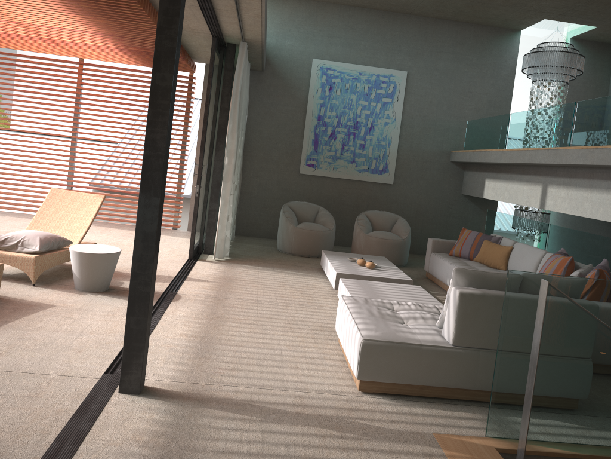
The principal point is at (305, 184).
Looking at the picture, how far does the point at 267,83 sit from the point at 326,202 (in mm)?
2356

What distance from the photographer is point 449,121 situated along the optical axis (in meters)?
9.65

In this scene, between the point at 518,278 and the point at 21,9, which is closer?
the point at 518,278

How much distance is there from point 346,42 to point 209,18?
4.03 metres

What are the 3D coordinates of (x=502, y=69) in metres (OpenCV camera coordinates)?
(3.61, -2.12, 9.68)

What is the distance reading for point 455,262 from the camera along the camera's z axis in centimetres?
674

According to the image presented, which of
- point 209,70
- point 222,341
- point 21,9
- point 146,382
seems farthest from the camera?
point 209,70

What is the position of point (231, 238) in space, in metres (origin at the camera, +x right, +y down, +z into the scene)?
(-1.22, 0.87, 8.70)

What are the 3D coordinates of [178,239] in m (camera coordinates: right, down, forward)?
(-2.04, 0.87, 8.45)

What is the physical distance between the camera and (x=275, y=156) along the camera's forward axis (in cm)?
943

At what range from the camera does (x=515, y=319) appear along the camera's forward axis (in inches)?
119

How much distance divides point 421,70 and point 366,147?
172 cm

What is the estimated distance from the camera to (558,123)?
6.62 m

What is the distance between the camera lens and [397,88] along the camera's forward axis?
9511 mm

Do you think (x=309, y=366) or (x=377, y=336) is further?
(x=309, y=366)

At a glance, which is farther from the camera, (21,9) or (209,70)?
(209,70)

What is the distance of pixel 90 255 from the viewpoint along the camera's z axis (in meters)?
4.91

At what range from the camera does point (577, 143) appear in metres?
6.17

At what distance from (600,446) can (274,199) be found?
6900 millimetres

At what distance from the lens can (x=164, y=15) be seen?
2.95 metres

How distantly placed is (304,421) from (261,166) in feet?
22.0

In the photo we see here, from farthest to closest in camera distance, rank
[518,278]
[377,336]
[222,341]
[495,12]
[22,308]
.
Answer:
[495,12], [22,308], [222,341], [377,336], [518,278]

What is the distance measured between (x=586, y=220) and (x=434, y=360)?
6.49m
